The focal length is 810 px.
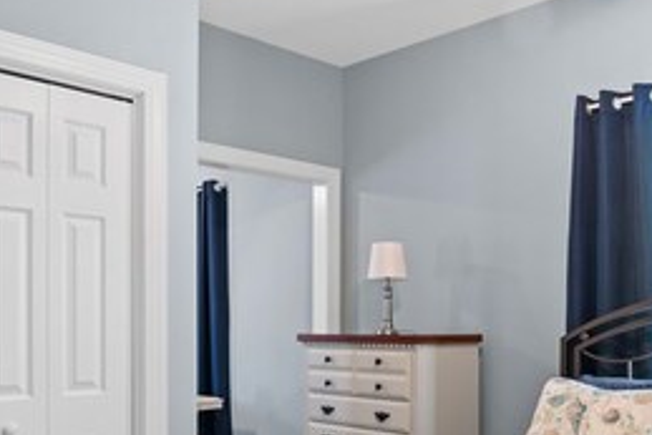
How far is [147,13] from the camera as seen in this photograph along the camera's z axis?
3.12 m

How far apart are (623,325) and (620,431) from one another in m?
0.76

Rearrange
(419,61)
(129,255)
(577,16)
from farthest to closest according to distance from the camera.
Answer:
1. (419,61)
2. (577,16)
3. (129,255)

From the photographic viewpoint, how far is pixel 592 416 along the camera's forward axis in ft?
8.43

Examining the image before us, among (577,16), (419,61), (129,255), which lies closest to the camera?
(129,255)

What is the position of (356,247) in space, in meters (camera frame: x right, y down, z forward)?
(0.18, 0.18, 4.60)

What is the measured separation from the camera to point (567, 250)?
3461mm

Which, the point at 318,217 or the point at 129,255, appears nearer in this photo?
the point at 129,255

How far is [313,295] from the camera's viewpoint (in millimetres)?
4777

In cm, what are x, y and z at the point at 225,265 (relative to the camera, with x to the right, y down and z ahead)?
(-64, 33, 546)

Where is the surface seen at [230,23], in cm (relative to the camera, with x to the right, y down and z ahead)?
(-44, -91, 422)

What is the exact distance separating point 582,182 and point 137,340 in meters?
1.88

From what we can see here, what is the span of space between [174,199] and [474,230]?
1519mm

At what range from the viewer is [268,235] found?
17.2ft

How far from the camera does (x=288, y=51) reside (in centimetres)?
452

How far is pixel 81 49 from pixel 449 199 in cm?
186

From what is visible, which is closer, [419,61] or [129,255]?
[129,255]

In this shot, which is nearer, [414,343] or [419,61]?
[414,343]

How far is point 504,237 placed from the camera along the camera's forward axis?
12.5 ft

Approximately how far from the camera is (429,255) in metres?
4.15

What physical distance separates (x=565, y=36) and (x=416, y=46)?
3.03ft

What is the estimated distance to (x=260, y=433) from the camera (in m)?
5.09

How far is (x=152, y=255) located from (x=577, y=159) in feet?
5.77
